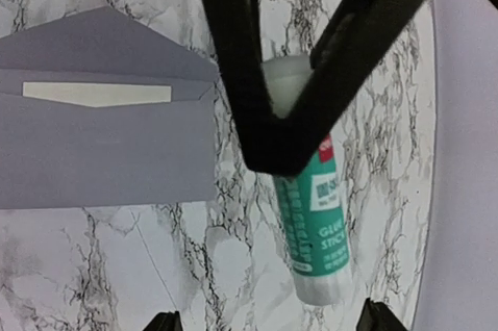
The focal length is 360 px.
**Question:** Suppose the right side of the image were blacked out. Would the letter be hidden?
**Answer:** no

**Question:** Suppose the gripper grabbed at its current spot and missed the letter; from the camera's view, was the miss to the right or left of the letter?
**Answer:** right

**Question:** Reading the picture as a north-up map, is the letter further south than the envelope?
**Answer:** no

**Question:** Should the camera swing right or left to carry the envelope away from the centre of the view?
**Answer:** right

